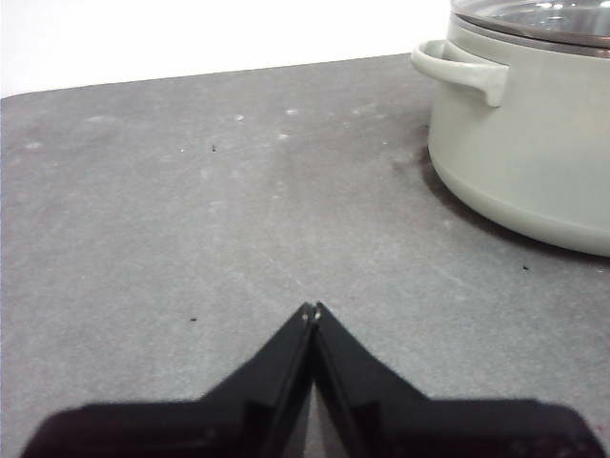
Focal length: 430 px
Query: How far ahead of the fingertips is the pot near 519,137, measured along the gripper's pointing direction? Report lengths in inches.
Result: 6 in
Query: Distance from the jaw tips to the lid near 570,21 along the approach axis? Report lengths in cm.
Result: 29 cm
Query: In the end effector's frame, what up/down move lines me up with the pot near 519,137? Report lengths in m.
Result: up by 0.03 m
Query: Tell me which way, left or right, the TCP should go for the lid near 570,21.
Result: right
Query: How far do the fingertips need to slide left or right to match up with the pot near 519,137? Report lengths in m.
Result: right by 0.13 m
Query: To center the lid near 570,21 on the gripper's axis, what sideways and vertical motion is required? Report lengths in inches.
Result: right by 8 in, then up by 4 in
